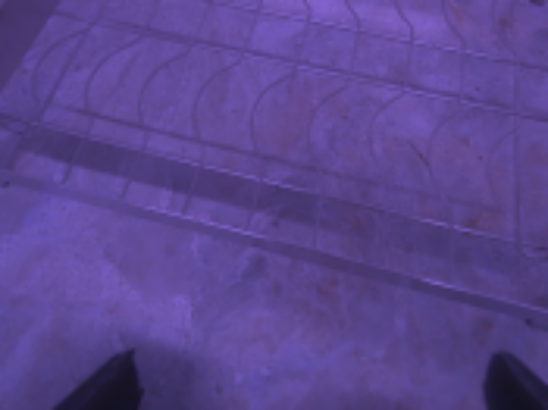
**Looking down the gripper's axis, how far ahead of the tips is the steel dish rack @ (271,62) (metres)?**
0.245

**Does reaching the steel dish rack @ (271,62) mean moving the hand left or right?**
left

